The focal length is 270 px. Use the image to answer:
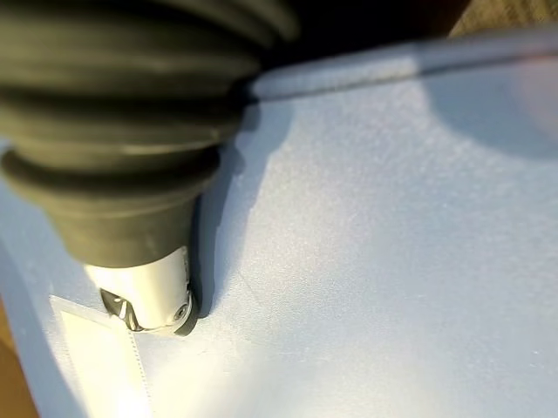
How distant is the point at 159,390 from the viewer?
0.152 metres

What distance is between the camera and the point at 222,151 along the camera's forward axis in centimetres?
8.9

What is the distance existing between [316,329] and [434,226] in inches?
1.97

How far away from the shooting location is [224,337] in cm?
11.9

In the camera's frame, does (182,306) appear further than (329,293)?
Yes

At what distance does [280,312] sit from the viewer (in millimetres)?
100

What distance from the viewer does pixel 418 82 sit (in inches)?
2.15

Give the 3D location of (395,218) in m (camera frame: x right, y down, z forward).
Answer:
(0.034, -0.001, 0.073)

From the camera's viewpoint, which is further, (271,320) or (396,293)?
(271,320)

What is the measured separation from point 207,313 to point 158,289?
0.027 metres

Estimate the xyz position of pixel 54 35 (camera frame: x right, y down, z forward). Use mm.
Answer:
(-65, -57, 82)

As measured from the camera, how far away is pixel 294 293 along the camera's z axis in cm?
9.3

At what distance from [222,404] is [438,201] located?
0.436 feet

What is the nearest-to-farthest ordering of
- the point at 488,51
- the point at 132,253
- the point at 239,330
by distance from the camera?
1. the point at 488,51
2. the point at 132,253
3. the point at 239,330

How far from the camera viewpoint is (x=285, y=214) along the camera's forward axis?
0.271ft

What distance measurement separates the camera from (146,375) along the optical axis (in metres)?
0.153

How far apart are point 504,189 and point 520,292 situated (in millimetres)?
24

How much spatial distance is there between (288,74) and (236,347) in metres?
0.105

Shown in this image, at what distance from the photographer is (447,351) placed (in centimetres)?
7.3

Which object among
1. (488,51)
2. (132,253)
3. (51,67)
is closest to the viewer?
(488,51)

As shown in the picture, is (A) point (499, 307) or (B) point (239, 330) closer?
(A) point (499, 307)

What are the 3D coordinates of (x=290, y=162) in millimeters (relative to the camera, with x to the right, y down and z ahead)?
(7, -17, 78)
